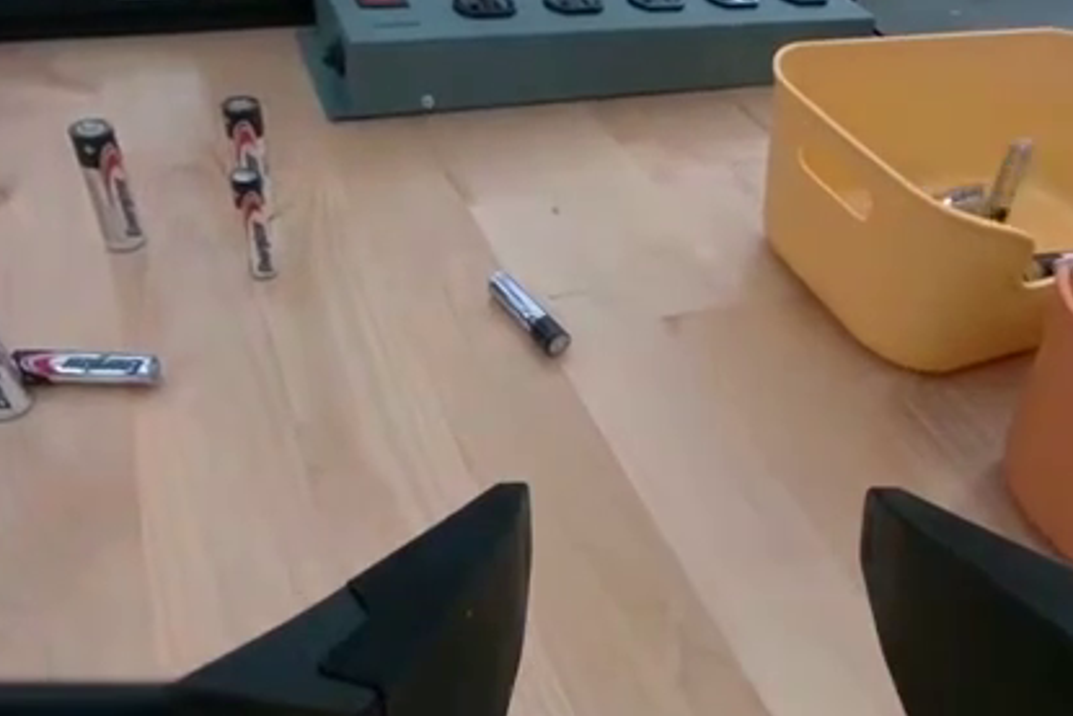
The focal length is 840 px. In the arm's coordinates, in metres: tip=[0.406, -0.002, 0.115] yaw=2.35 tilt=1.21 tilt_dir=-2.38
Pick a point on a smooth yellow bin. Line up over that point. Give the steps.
Smooth yellow bin: at (903, 112)
Where the gripper would land: below the image
Gap right in the image ≈ 0.124 m
Gap up in the image ≈ 0.303 m
Image right, in the arm's axes = (cos(yaw), sin(yaw)) = (cos(2.35), sin(2.35)) = (-0.703, 0.711)
Image up, in the arm's axes = (-sin(yaw), cos(yaw)) = (-0.711, -0.703)
Move = gap right · image right + gap up · image up = 0.124 · (-0.703, 0.711) + 0.303 · (-0.711, -0.703) = (-0.303, -0.125) m
New position = tip + move = (0.406, -0.002) + (-0.303, -0.125) = (0.103, -0.127) m
Distance to move = √((-0.303)² + (-0.125)²) = 0.328 m
Already lined up (within 0.02 m)? 0.328 ≥ 0.02, so no
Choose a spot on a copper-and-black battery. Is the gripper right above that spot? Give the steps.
Copper-and-black battery: at (91, 133)
Where the gripper would land: below the image
Gap right in the image ≈ -0.193 m
Gap up in the image ≈ 0.199 m
Image right, in the arm's axes = (cos(yaw), sin(yaw)) = (cos(2.35), sin(2.35)) = (-0.703, 0.711)
Image up, in the arm's axes = (-sin(yaw), cos(yaw)) = (-0.711, -0.703)
Move = gap right · image right + gap up · image up = -0.193 · (-0.703, 0.711) + 0.199 · (-0.711, -0.703) = (-0.006, -0.277) m
New position = tip + move = (0.406, -0.002) + (-0.006, -0.277) = (0.400, -0.279) m
Distance to move = √((-0.006)² + (-0.277)²) = 0.277 m
Lined up (within 0.02 m)? 0.277 ≥ 0.02, so no
